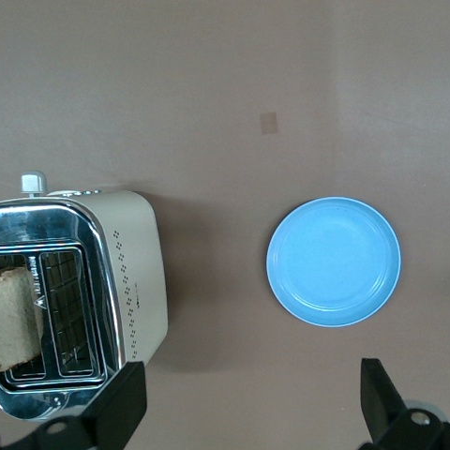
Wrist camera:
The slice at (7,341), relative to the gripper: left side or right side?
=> left
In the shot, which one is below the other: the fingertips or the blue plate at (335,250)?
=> The fingertips
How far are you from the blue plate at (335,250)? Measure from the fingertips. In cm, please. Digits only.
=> 40
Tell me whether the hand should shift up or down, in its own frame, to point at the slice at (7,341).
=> down
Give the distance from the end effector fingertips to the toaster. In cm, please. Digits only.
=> 28
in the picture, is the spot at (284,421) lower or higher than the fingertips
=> Lower
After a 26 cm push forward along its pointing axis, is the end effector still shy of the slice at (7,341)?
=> No
